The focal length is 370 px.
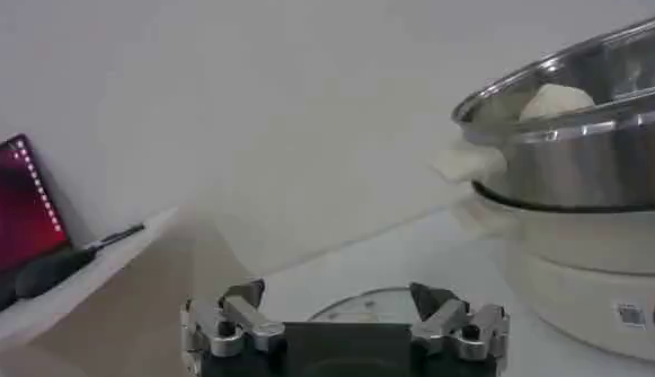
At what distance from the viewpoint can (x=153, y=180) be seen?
74.6 cm

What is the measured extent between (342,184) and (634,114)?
1.713 feet

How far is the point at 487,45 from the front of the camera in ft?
2.05

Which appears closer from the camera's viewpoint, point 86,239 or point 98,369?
point 86,239

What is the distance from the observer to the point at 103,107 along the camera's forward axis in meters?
0.71

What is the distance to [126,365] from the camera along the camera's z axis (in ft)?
2.97

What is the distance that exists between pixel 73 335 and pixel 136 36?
72.3cm

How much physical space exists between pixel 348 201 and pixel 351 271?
0.14 meters

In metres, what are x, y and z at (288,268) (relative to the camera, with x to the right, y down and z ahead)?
(-0.083, 0.167, 0.777)

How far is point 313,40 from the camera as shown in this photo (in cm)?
64.6

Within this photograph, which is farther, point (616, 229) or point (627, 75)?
point (627, 75)

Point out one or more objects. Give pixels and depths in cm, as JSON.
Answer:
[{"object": "laptop", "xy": [7, 213], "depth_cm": 74.2}, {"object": "cover", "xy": [356, 307], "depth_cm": 54.5}]

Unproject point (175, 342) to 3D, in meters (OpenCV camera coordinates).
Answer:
(-0.367, 0.371, 0.877)

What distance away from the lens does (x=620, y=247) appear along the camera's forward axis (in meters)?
0.27

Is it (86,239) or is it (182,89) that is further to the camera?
(86,239)

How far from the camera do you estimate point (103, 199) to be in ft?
2.51

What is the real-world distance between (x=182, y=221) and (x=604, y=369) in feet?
2.33

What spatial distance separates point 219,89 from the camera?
0.68m
